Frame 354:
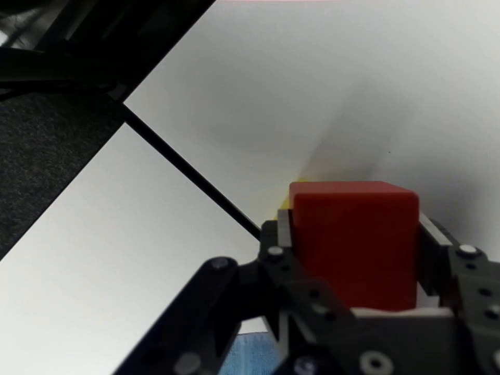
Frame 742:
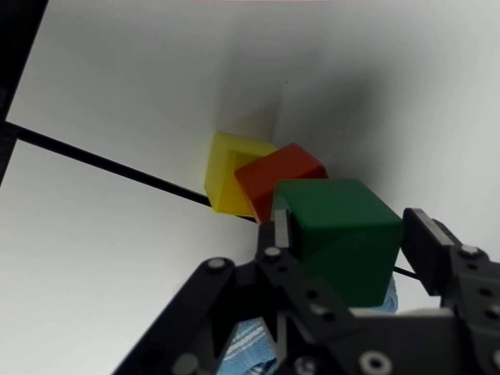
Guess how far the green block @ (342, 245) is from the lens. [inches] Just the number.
6

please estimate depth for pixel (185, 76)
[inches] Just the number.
11

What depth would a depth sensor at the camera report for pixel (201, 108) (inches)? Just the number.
11

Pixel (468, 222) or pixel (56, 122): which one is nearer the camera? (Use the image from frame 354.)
pixel (468, 222)

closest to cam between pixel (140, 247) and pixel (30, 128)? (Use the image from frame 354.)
pixel (140, 247)

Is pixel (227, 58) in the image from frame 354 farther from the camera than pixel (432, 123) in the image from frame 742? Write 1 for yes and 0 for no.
0

